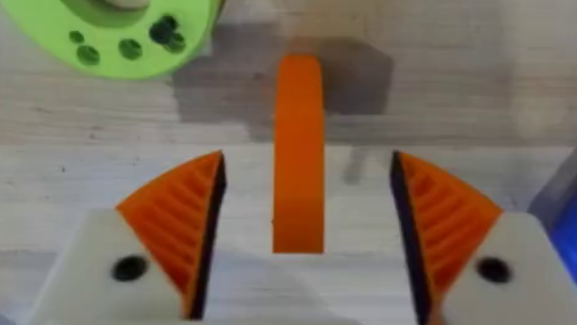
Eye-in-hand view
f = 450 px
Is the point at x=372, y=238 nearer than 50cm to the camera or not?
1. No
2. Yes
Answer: 2.
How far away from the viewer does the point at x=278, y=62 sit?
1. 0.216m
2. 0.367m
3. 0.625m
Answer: 1.
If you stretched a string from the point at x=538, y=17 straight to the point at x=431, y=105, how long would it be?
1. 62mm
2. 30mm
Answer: 1.
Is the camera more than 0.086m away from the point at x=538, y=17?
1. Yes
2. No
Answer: 1.
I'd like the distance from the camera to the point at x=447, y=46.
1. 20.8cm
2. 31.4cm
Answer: 1.
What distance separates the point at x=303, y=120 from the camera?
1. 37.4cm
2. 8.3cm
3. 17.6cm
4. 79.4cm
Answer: 3.
